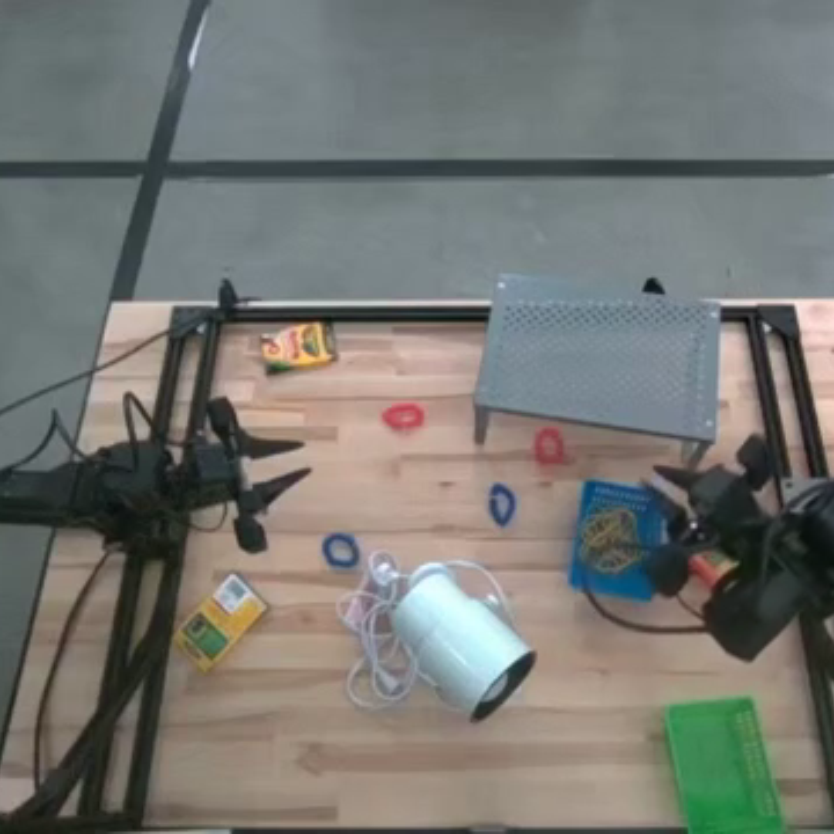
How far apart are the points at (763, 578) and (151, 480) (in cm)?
62.3
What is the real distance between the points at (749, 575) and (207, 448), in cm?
57.3
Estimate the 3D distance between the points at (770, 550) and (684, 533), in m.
0.105
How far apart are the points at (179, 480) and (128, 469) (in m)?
0.081
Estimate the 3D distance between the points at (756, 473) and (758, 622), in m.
0.175
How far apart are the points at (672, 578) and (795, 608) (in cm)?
11.9
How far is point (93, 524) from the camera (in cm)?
86.0
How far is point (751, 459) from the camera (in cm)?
74.2
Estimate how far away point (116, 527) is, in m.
0.893
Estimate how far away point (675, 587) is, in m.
0.745
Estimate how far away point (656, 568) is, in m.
0.720
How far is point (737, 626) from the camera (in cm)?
64.1
